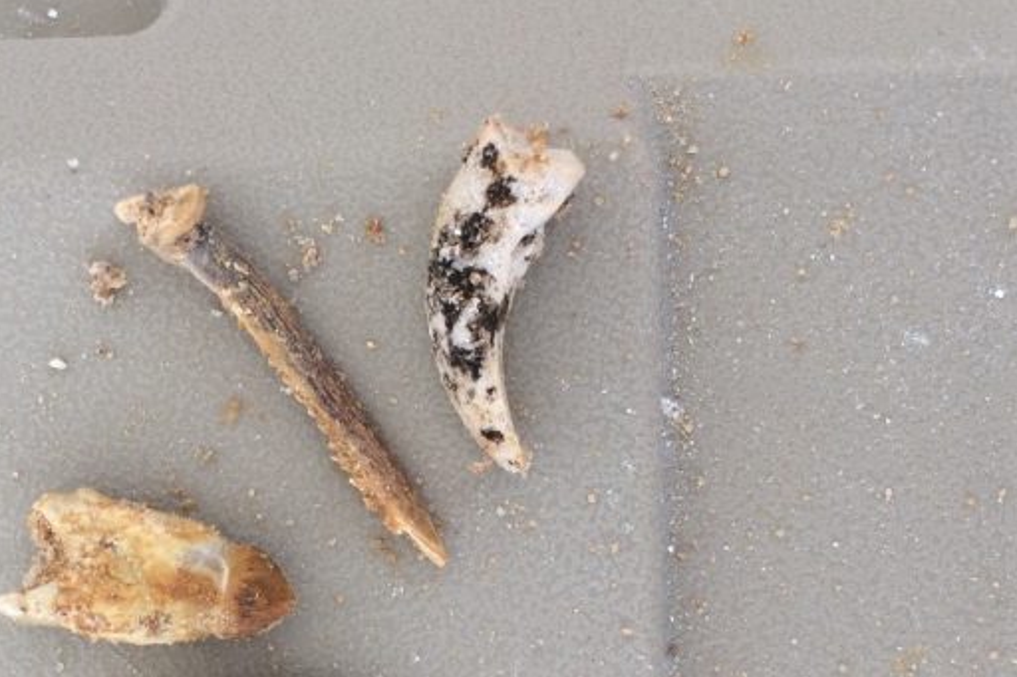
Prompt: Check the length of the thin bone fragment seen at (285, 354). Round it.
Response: My estimate is 0.04 meters.

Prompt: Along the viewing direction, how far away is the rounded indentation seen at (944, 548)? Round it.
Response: Its depth is about 0.18 meters.

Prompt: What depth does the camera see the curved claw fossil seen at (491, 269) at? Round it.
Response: Its depth is about 0.17 meters.

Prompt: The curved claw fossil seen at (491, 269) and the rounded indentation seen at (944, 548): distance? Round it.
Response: Looks like 0.05 meters.

